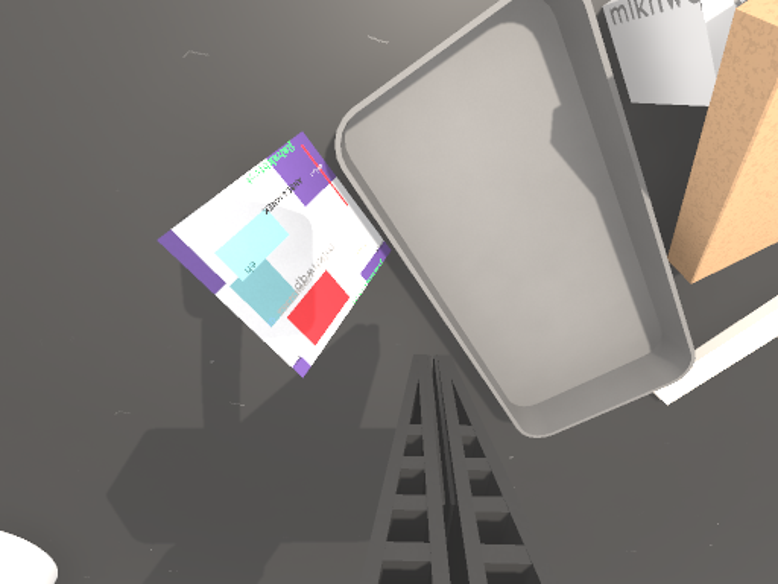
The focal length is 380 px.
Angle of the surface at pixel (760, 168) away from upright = 60°
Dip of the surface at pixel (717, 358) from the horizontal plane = 1°
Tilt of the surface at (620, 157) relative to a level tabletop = 90°
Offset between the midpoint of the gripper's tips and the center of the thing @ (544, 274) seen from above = 5 cm
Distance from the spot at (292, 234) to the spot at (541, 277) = 11 cm
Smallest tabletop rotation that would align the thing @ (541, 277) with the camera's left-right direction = 58°
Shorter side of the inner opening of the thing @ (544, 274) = 8 cm
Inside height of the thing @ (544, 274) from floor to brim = 2 cm
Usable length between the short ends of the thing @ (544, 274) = 17 cm
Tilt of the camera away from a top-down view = 28°
